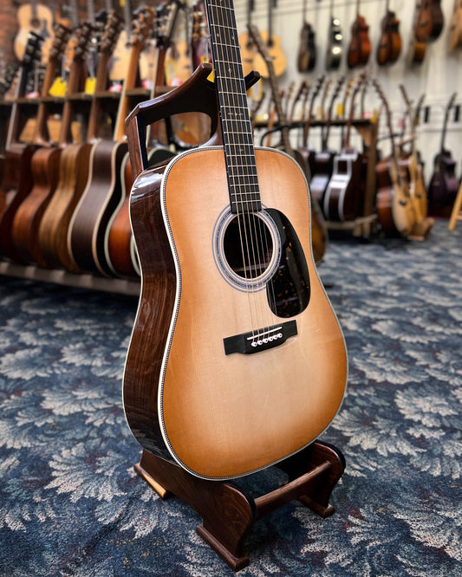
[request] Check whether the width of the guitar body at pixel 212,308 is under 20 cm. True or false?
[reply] False.
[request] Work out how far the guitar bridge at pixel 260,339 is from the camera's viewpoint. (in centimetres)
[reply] 110.7
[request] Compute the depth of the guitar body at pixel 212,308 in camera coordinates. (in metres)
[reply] 1.077
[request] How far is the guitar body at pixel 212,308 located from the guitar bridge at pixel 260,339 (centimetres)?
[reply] 10.4
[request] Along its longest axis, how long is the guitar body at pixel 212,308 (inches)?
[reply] 22.3
